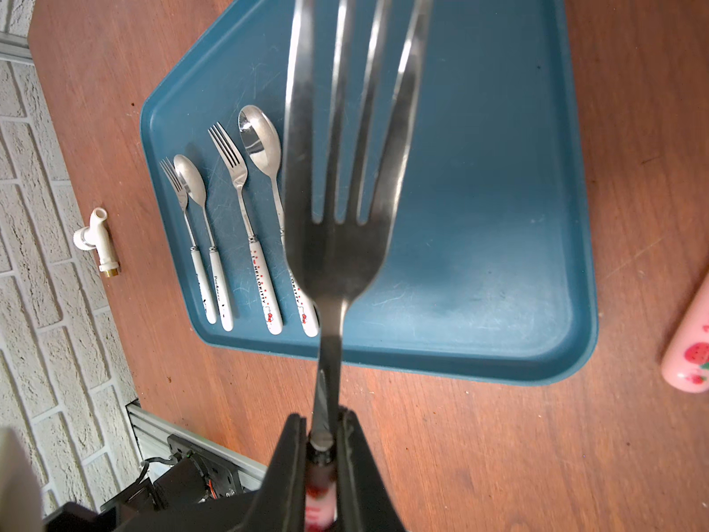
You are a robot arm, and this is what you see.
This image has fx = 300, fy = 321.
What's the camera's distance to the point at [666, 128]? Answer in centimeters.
Roughly 13.5 cm from the viewpoint.
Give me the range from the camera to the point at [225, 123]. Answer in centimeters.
About 25.6 cm.
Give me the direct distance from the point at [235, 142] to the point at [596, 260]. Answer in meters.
Around 0.261 m, point to point.
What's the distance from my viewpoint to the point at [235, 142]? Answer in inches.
10.0 in, roughly.
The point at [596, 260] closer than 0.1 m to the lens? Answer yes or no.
No.
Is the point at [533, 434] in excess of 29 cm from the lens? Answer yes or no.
No.
